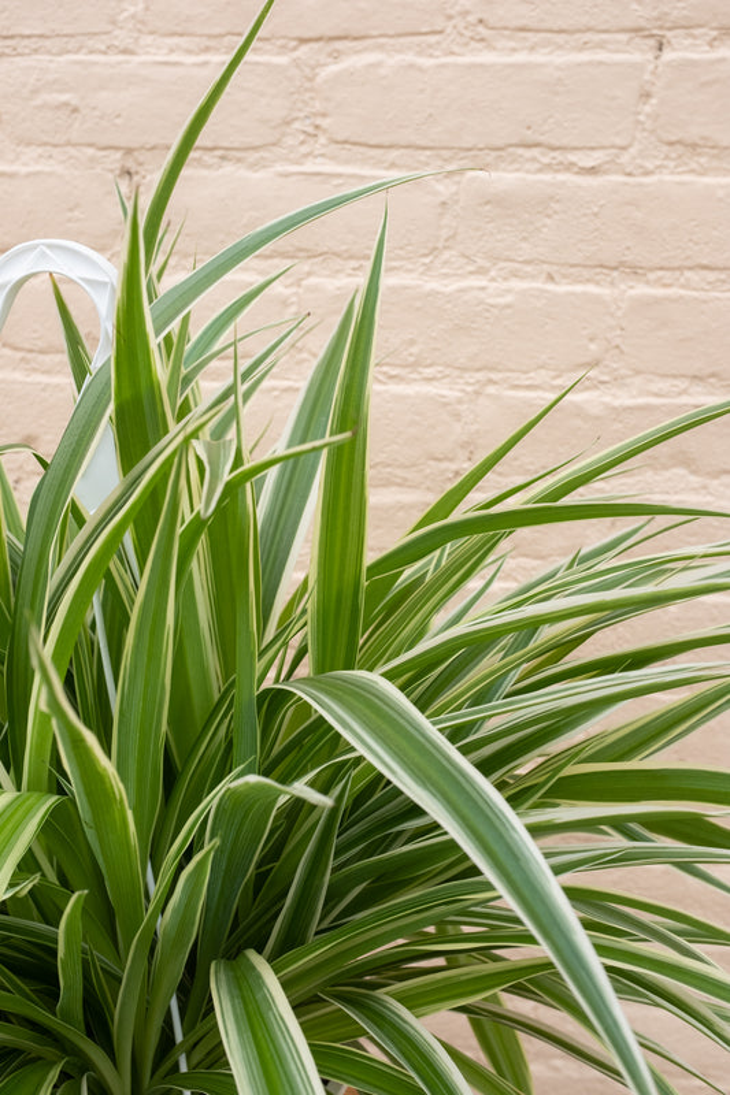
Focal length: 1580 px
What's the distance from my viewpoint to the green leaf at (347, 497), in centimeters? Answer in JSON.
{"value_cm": 68.8}
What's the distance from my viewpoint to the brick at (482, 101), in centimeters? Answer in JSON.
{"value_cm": 110.2}
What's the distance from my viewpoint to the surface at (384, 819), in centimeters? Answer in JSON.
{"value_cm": 73.0}
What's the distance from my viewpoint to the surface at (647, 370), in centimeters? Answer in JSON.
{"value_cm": 110.8}
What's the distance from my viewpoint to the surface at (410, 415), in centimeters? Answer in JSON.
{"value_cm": 113.3}
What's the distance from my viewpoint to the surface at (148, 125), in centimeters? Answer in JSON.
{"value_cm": 114.5}
